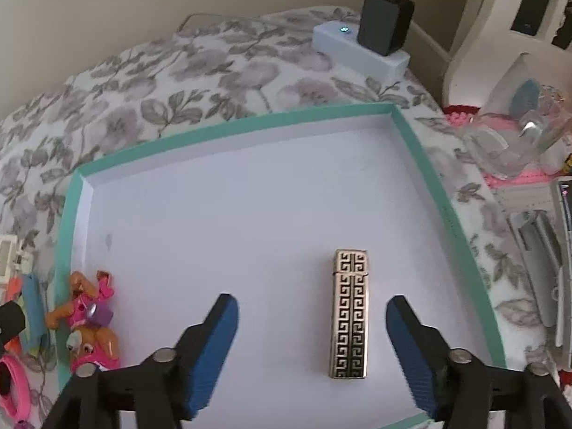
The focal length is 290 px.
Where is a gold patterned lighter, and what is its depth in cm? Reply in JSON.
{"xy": [350, 313], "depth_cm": 16.5}
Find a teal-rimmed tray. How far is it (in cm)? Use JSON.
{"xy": [435, 193], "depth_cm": 20.1}
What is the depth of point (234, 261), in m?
0.192
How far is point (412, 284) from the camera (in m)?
0.188
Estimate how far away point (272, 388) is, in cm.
15.6
